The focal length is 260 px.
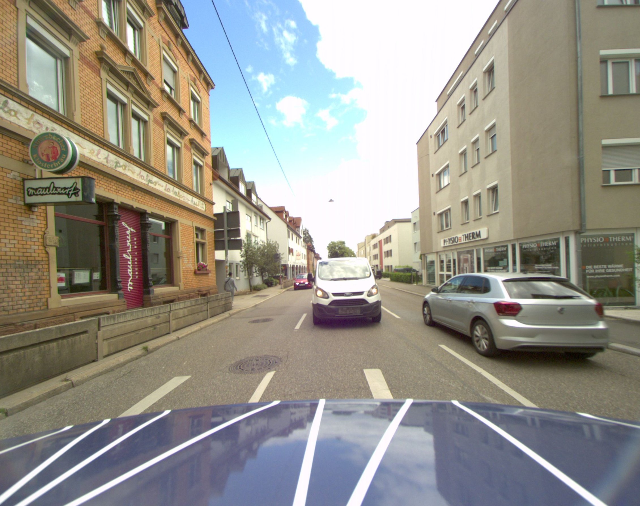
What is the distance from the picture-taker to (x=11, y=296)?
4913 millimetres

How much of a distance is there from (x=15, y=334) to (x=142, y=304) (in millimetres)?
3566

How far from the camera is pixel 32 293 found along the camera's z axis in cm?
527

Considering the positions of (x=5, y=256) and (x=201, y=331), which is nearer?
(x=5, y=256)

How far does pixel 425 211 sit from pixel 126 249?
19.0m

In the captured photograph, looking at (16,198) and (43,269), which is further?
(43,269)

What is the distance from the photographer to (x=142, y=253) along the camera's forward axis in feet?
28.0

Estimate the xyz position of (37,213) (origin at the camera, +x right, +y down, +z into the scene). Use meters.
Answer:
(-5.84, -0.81, 5.48)

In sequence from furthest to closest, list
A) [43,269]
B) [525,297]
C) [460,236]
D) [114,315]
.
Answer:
[460,236]
[114,315]
[43,269]
[525,297]

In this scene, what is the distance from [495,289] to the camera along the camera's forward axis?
423cm

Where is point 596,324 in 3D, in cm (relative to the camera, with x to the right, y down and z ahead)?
(321, 83, 291)

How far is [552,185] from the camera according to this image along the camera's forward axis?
876 centimetres

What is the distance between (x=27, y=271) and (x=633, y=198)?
51.8ft

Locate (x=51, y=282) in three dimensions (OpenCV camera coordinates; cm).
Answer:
(-582, 66, 564)

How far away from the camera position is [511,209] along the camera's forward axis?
10.7m

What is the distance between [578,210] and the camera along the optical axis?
7.97 m

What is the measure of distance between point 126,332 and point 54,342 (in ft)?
4.77

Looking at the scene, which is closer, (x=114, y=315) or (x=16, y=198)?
(x=16, y=198)

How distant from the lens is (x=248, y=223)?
26342 millimetres

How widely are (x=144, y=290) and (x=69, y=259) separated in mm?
2009

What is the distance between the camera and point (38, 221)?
5499mm

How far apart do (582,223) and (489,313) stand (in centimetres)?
677

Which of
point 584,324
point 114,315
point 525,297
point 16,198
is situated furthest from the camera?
point 114,315
